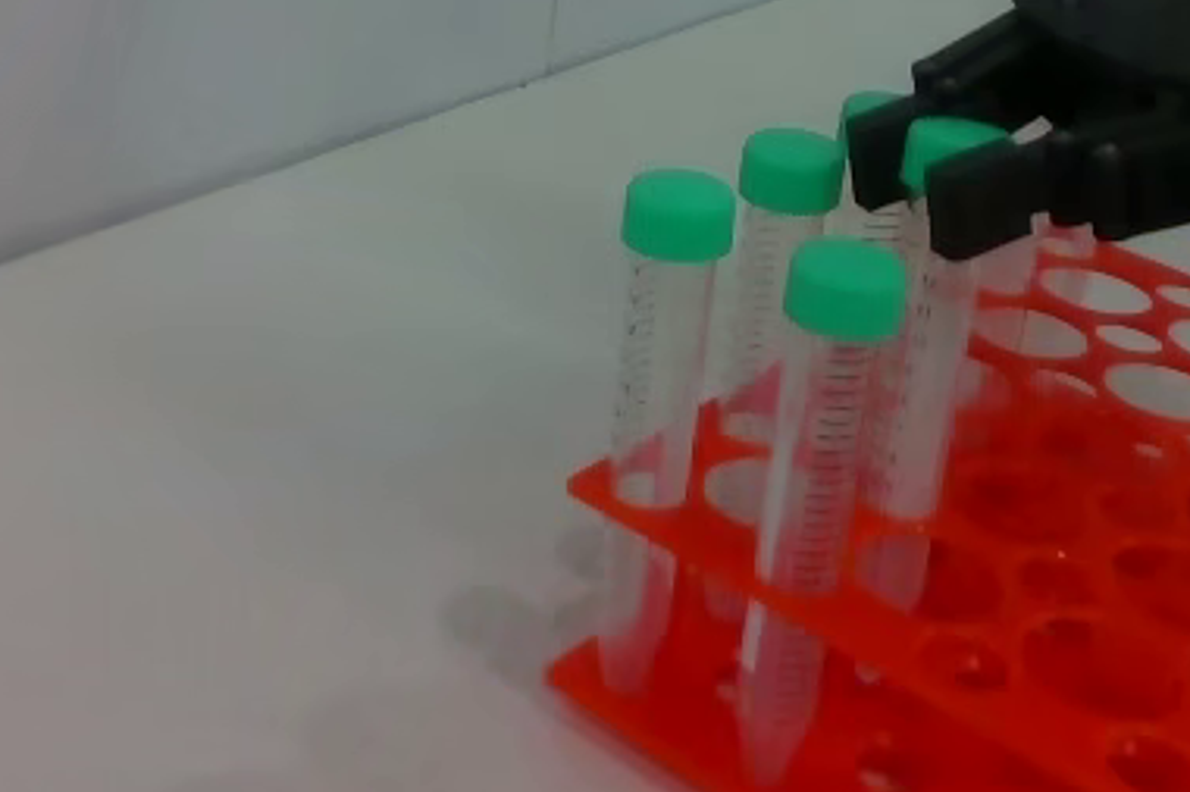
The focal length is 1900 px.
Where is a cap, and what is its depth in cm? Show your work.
Location: (847, 283)
Edge pixels: (787, 282), (902, 296)
Size in pixels = √((902 − 787)² + (296 − 282)²) = 116 px
True size ≈ 1.9 cm
Distance from the camera = focal length × true size ÷ size in pixels = 1900 × 1.9 ÷ 116 = 31.1 cm
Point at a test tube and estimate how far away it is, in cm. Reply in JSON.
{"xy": [677, 220], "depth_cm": 33.6}
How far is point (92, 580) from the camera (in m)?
0.408
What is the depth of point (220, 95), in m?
0.587
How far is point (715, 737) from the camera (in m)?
0.370
